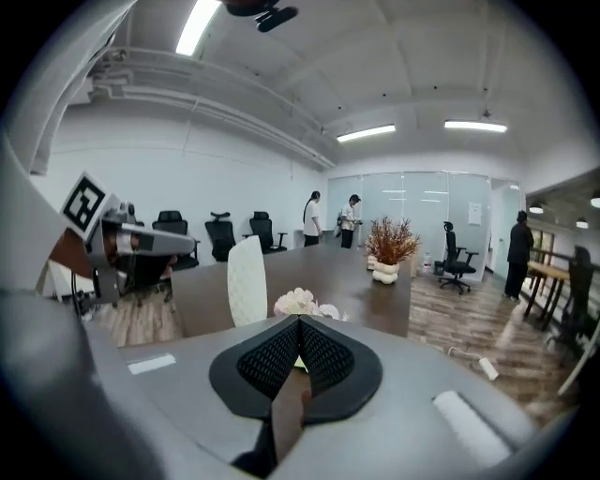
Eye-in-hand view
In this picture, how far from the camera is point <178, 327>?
23.9 cm.
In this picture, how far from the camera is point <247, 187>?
260.6 cm.
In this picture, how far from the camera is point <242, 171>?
246.1 cm.
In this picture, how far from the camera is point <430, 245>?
251.0 cm.
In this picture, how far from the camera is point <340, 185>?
390.9 cm.
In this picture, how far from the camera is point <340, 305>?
40.6 cm.
